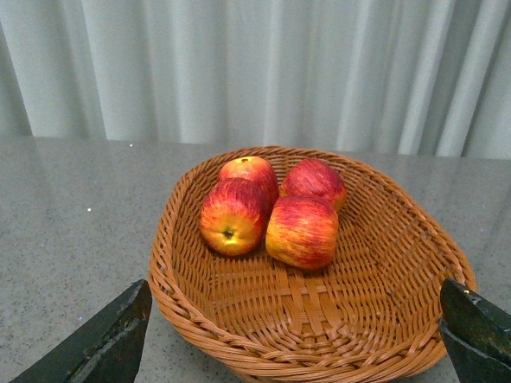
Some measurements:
Distance, please: fingertips to the apple basket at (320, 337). Measure in m.
Answer:
0.175 metres.
